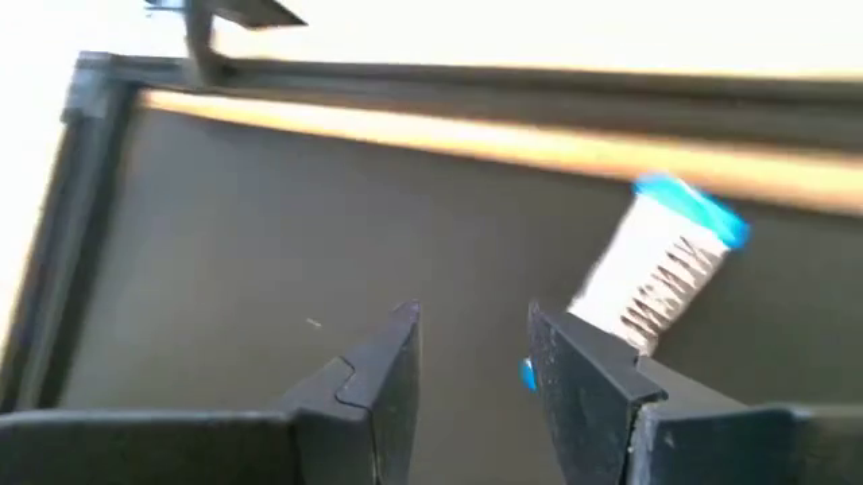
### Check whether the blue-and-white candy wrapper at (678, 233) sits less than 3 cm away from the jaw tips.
No.

